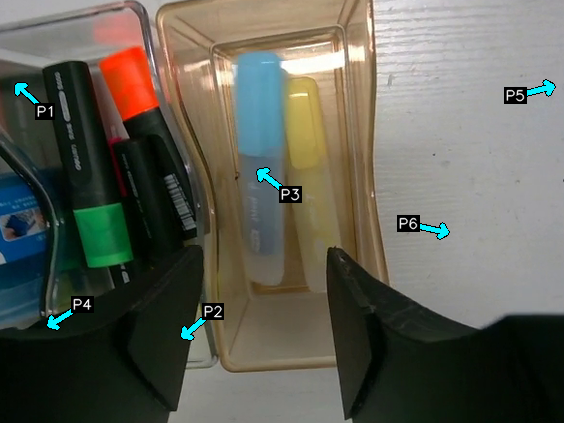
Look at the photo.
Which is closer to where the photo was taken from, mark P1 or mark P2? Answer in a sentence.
Mark P2 is the nearer one.
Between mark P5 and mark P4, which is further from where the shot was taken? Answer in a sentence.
That would be mark P5.
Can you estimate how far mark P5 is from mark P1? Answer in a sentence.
The distance is about 0.267 m.
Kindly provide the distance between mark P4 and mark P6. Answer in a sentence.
My estimate is 0.203 m.
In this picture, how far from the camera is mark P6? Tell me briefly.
0.219 m.
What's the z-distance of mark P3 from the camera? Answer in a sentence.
It's roughly 0.196 m from the lens.
